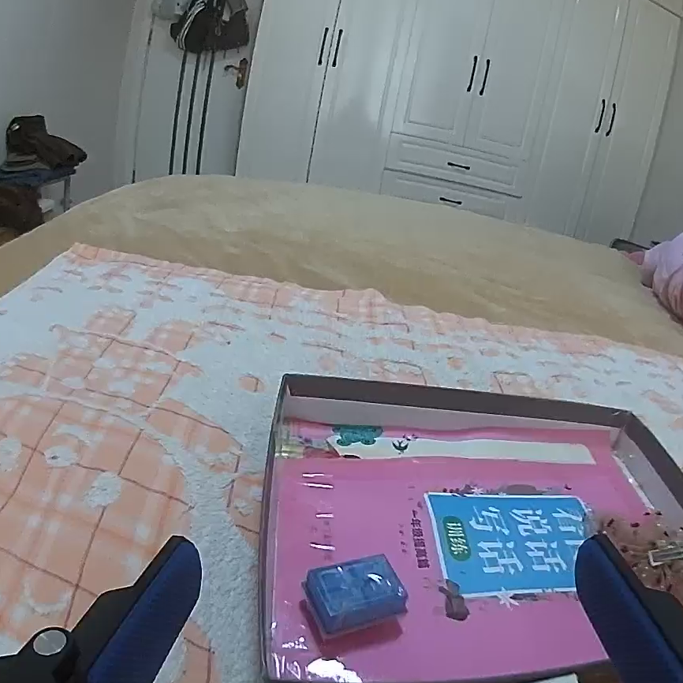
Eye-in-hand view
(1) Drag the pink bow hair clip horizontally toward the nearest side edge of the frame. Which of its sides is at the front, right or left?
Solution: right
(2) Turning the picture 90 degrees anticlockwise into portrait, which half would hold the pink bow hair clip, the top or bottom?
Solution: top
